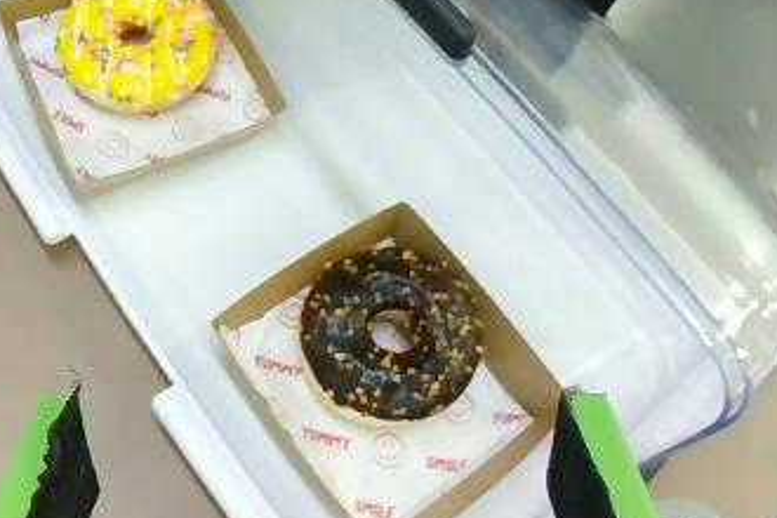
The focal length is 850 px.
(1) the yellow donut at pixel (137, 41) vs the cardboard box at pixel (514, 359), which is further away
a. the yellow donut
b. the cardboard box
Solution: a. the yellow donut
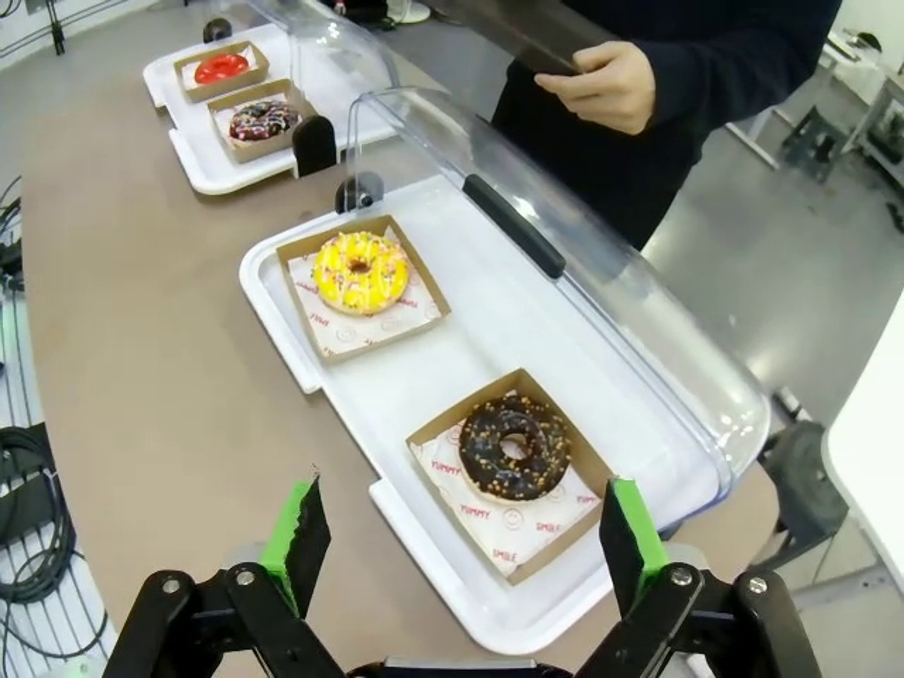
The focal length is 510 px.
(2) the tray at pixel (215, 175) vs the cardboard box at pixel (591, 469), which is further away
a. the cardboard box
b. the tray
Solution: b. the tray
